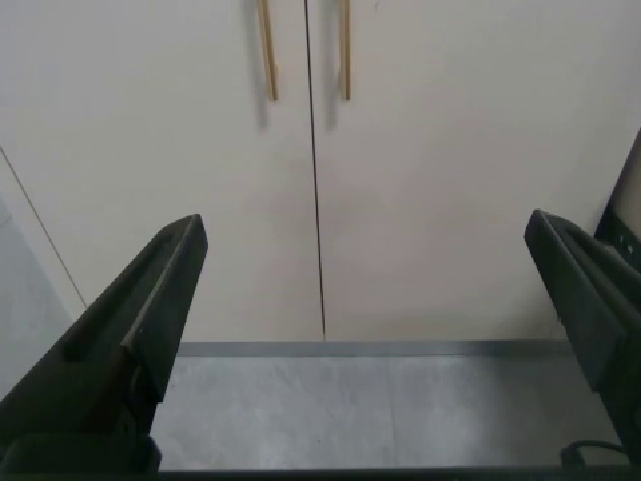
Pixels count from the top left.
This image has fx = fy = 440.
camera to the spot at column 628, row 213 distance pls
A rough figure will do. Spell it out.
Fifty-seven centimetres
Tell me how far it is between the cabinet doors seen at column 305, row 159 and the spot at column 245, row 333. A rough figure will do. Spell it out.
Thirty-five centimetres
What distance separates the cabinet doors seen at column 305, row 159 from the camera? A rough figure will do. Spell it out.
Fifty-five centimetres
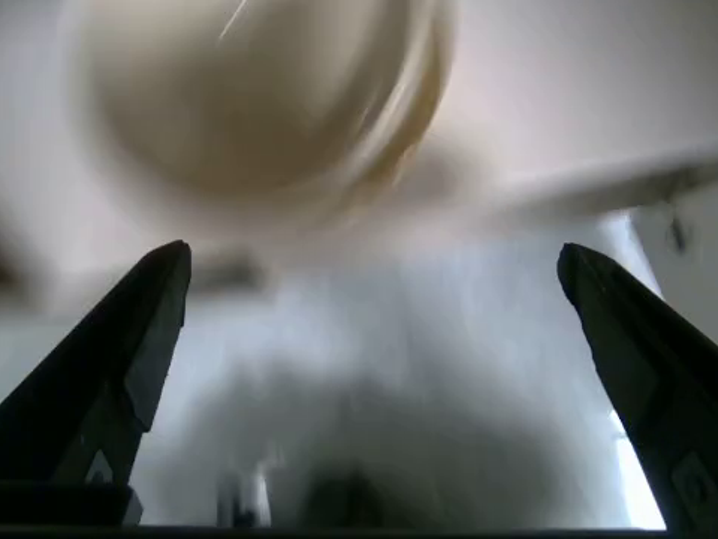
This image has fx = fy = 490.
camera to the spot at column 587, row 455 distance pls
A rough figure will do. Spell it out.
Fifty-eight centimetres
Tell me how far it is between the spot at column 587, row 455 and the spot at column 488, row 129. A rough figure will do. Spell it out.
Fifty-one centimetres
What distance separates the spot at column 456, row 276 from the camera? A rough figure will do. Spell it out.
Sixty-two centimetres
